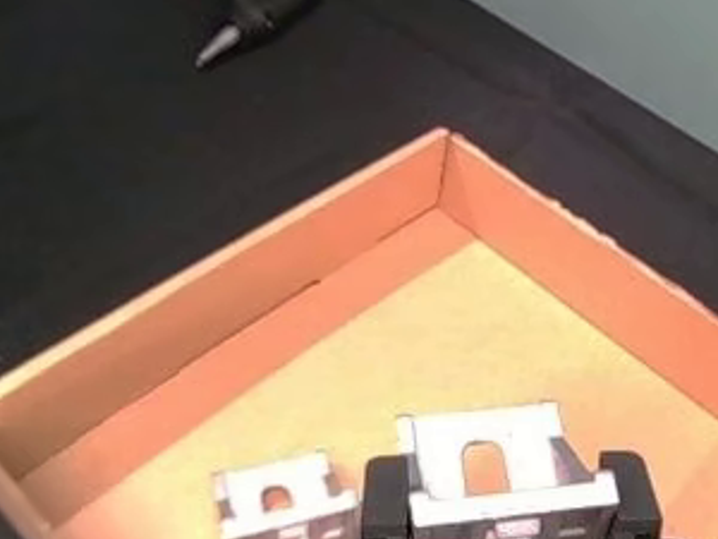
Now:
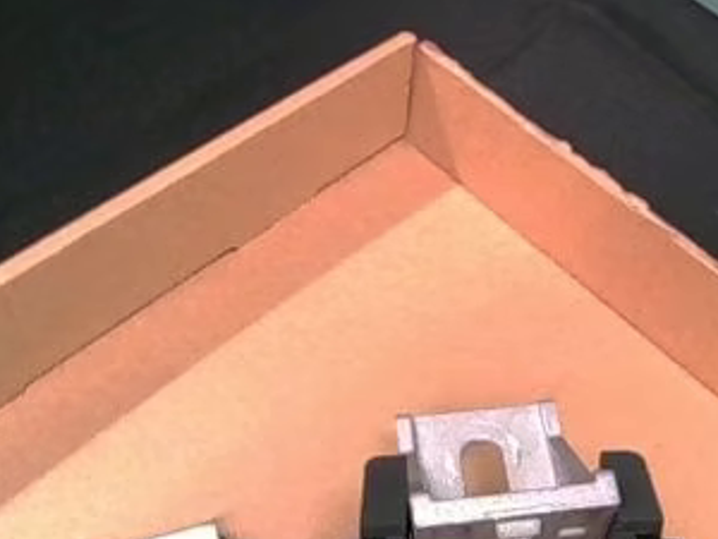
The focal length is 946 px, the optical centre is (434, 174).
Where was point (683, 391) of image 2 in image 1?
[643, 379]
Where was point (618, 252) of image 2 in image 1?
[594, 279]
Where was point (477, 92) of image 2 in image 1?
[494, 170]
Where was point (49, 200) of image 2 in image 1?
[180, 248]
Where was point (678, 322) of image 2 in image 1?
[637, 327]
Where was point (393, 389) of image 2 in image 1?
[432, 381]
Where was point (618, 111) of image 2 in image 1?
[592, 189]
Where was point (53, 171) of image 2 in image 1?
[182, 228]
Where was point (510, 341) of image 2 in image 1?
[518, 344]
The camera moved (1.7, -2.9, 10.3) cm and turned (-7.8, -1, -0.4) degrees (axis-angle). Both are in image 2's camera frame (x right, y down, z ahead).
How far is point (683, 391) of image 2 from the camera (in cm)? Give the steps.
In image 1: (643, 379)
Lens distortion: small
Corrected for the turn = (643, 379) rotated by (7.8, 1, 0.4) degrees = (655, 249)
Disparity in y = 249 - 391 = -142 px
Pixels from centre = 249 - 174 = 75 px
Depth = (focal length * move down - pixels from centre * move ahead) / disparity = (946 * (-2.9) - 75 * 10.3) / (-142) = (-2743.4 - 772.5) / (-142) = -3515.9 / (-142) = 24.8 cm
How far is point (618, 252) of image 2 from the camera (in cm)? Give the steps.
In image 1: (594, 279)
Lens distortion: small
Corrected for the turn = (594, 279) rotated by (7.8, 1, 0.4) degrees = (610, 151)
Disparity in y = 151 - 252 = -101 px
Pixels from centre = 151 - 174 = -23 px
Depth = (focal length * move down - pixels from centre * move ahead) / disparity = (946 * (-2.9) - (-23) * 10.3) / (-101) = (-2743.4 - (-236.9)) / (-101) = -2506.5 / (-101) = 24.8 cm
